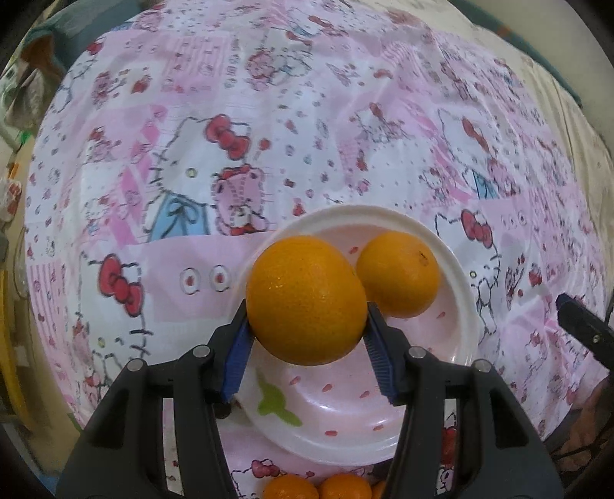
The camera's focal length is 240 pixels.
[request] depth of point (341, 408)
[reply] 14.7 cm
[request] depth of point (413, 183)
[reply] 21.2 cm
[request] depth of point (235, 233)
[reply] 17.1 cm
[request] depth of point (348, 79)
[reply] 25.0 cm
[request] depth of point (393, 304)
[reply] 14.6 cm
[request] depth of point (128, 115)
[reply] 17.3 cm
